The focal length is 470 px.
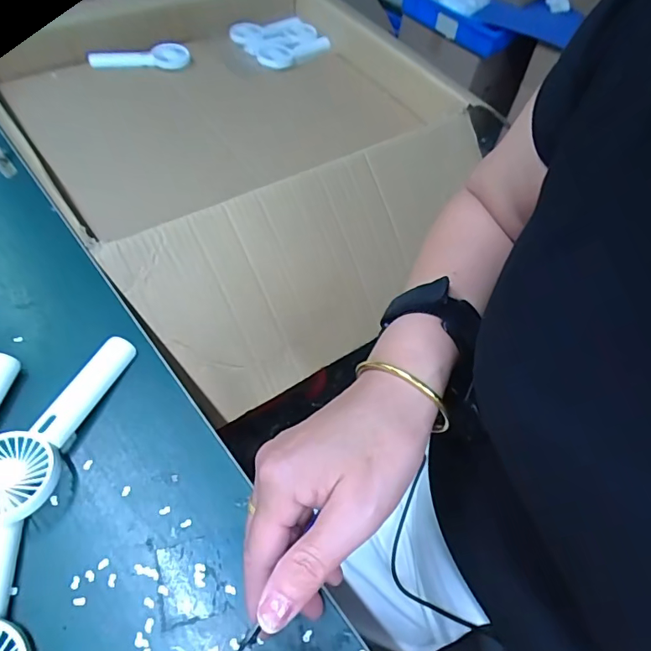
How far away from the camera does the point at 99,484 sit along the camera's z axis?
12.32 inches

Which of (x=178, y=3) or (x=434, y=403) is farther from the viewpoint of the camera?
(x=178, y=3)

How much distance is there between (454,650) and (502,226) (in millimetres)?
304

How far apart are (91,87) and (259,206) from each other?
15.39 inches

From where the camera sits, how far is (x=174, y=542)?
0.297 meters

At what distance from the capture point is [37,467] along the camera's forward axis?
296mm

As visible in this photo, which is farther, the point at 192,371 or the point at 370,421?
the point at 192,371

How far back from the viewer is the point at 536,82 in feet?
4.651

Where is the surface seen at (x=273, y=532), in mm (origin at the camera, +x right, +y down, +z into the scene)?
(-25, 102, 231)

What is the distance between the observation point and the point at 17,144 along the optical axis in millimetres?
494

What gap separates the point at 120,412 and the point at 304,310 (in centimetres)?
23.4

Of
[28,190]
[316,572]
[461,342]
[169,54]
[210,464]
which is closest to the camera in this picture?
[316,572]

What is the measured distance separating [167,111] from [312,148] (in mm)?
249

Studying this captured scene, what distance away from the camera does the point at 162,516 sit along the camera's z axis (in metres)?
0.304

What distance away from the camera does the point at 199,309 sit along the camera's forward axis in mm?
470

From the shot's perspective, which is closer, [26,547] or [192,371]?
[26,547]

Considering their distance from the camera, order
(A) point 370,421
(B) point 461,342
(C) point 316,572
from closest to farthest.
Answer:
(C) point 316,572
(A) point 370,421
(B) point 461,342

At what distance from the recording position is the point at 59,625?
0.883 feet

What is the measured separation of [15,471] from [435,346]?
0.269 m

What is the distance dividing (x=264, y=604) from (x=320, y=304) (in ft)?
1.153

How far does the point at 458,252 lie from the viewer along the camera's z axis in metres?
0.327

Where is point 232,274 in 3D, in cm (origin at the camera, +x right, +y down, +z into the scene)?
(-9.6, -5.3, 48.6)

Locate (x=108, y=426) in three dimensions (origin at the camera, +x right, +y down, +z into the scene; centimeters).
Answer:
(-15.5, 7.2, 33.5)
